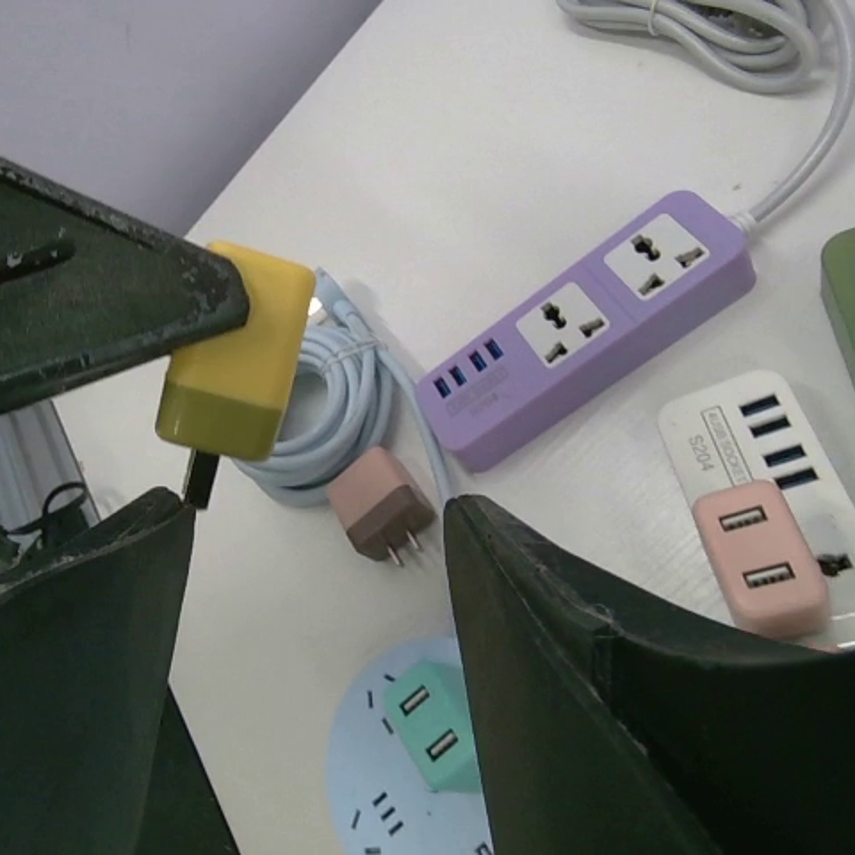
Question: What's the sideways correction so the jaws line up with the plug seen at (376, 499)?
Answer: right: 1.1 in

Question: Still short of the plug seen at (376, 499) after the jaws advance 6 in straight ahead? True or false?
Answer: false

